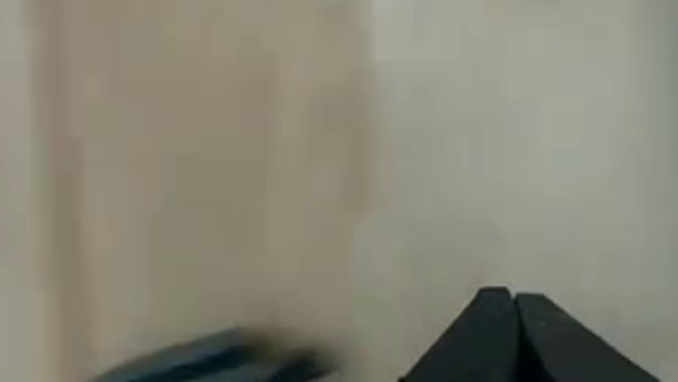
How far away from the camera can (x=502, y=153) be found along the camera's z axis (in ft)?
0.41

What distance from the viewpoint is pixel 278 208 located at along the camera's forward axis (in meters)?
0.12

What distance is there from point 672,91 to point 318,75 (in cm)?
5.9

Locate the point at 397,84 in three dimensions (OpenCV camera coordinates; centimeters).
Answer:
(1.0, -1.7, 12.2)

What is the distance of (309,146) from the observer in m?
0.12

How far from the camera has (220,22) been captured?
0.12 meters

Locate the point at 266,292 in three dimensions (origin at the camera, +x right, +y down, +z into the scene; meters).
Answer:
(-0.011, 0.016, 0.123)

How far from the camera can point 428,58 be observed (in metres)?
0.12

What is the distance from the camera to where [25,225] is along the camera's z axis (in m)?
0.12

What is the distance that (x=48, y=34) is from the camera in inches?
4.72

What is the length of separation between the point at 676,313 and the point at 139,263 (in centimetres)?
8.8

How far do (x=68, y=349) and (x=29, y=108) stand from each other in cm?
3.6

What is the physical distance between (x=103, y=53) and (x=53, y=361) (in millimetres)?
47

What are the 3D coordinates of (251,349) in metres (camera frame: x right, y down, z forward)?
(-0.013, 0.025, 0.123)

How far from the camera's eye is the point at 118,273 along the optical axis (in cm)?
12.2

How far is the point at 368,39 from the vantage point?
12.2cm

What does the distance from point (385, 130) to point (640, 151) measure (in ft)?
0.14
